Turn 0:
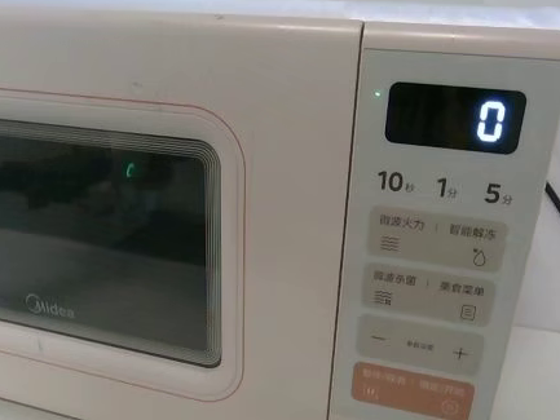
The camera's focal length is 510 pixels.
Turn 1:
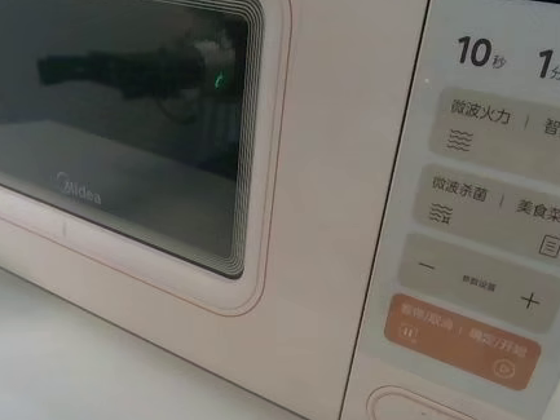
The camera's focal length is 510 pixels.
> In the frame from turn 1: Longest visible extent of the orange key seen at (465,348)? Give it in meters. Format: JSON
{"value_m": 0.058}
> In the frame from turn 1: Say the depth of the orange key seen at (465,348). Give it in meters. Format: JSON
{"value_m": 0.197}
